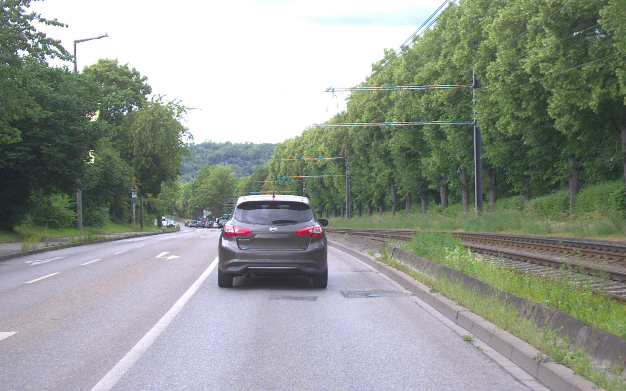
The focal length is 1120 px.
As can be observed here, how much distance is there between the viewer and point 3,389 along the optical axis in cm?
846

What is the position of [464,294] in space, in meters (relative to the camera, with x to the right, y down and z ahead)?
(1.95, 1.30, 14.19)

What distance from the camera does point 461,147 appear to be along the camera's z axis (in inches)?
2685

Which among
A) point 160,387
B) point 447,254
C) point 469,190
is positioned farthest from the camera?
point 469,190

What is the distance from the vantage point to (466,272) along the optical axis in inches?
662

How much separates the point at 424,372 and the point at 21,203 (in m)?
40.6

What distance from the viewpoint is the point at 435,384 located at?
8864mm

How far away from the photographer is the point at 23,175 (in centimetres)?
4821

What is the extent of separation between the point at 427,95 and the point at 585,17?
3022cm

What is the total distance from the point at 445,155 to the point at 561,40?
105ft

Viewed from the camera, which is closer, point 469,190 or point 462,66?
point 462,66

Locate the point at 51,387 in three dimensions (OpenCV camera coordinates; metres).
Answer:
(-1.96, 1.47, 8.41)

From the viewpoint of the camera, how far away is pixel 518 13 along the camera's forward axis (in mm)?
48392

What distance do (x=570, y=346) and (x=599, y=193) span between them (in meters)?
38.1

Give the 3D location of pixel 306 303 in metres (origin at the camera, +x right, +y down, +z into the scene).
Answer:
(-0.06, 1.57, 15.66)

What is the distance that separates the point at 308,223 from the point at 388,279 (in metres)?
3.88

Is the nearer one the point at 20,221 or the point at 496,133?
the point at 20,221

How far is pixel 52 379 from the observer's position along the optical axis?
895cm

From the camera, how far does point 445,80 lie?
71135 mm

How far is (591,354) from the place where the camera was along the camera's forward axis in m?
8.89

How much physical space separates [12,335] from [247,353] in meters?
2.94

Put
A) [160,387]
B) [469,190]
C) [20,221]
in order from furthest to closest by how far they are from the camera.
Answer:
[469,190] → [20,221] → [160,387]

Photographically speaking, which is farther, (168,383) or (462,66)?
(462,66)
